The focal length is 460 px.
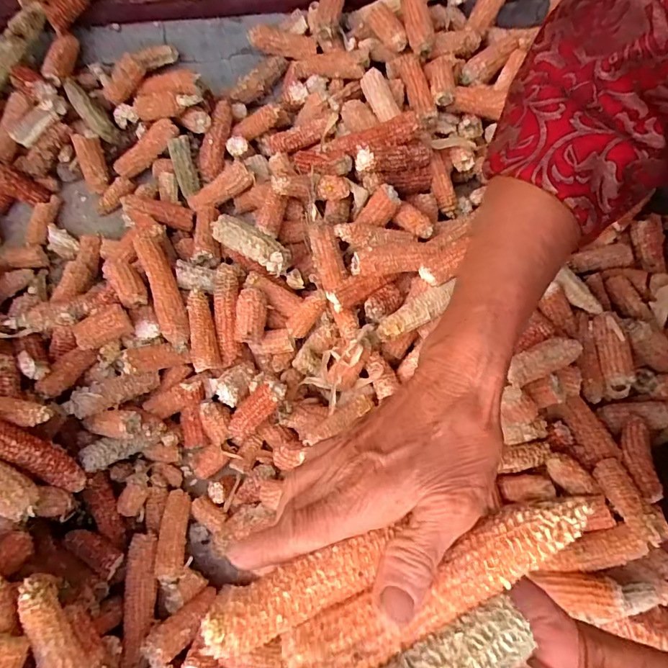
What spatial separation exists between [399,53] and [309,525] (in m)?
0.604

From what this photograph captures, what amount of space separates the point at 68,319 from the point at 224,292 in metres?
0.171

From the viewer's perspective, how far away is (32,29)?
1.824 ft

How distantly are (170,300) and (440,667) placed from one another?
1.380ft

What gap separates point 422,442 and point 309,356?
11.65 inches

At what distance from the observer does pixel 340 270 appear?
0.512 metres

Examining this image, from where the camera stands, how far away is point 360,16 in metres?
0.630

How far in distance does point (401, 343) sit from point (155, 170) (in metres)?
0.400

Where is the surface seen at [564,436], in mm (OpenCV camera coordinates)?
(220, 98, 437)

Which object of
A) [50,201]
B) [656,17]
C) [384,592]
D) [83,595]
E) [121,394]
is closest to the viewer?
[384,592]

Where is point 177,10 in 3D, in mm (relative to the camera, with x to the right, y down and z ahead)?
(-204, -422, 598)

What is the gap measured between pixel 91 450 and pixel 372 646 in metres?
0.377

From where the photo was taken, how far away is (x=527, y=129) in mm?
268

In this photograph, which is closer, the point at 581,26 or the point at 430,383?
the point at 430,383

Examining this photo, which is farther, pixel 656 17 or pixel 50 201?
pixel 50 201

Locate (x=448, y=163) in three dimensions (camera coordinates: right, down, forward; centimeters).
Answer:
(15.0, -22.2, 59.7)

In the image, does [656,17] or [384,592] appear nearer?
[384,592]

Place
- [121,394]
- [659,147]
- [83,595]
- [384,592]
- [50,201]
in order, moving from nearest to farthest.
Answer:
[384,592]
[659,147]
[83,595]
[121,394]
[50,201]

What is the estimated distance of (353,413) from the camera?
46.8 cm

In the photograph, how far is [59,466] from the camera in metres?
0.438

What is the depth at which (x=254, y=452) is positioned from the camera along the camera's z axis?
1.746 ft

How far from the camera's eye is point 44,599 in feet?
1.147

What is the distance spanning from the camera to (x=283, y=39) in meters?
0.611
